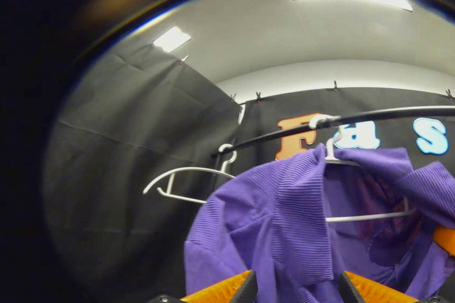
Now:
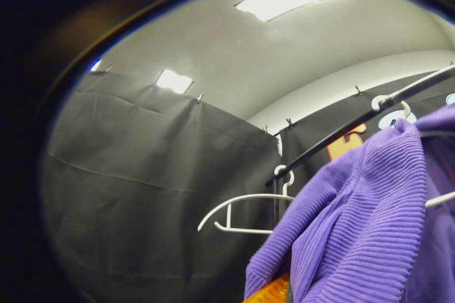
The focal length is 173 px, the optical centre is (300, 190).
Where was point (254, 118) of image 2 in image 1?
[225, 83]
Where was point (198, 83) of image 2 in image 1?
[193, 42]
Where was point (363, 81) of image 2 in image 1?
[346, 78]
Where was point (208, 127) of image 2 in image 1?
[179, 88]
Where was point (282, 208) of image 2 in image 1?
[219, 184]
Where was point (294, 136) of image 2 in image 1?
[257, 111]
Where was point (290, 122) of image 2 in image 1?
[258, 96]
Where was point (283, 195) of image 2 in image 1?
[222, 171]
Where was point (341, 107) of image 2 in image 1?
[311, 96]
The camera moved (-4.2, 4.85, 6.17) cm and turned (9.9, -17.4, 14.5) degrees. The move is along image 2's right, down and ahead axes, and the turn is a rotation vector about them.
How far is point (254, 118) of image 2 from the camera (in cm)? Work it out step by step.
Same point in image 1: (225, 83)
Lens distortion: too large to triangulate
Depth by eye: about 211.2 cm
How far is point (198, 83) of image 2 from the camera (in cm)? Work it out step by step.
Same point in image 1: (193, 42)
Lens distortion: too large to triangulate
Depth by eye: about 141.2 cm
